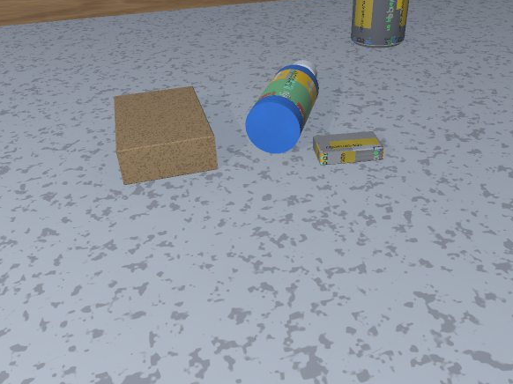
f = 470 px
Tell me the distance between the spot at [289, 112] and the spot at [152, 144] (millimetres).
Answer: 112mm
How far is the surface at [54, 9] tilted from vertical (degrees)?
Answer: 0 degrees
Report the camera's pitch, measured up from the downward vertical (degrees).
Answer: 57 degrees
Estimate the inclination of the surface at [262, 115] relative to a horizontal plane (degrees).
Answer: 90 degrees
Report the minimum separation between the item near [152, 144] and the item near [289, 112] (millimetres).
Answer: 30mm
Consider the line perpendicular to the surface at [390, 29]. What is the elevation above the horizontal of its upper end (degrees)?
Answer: 0 degrees
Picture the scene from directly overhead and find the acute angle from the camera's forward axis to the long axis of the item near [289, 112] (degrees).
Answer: 17 degrees
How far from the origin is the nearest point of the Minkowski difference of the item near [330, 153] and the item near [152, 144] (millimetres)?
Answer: 83mm
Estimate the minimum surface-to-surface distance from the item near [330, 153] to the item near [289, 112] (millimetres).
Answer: 10mm
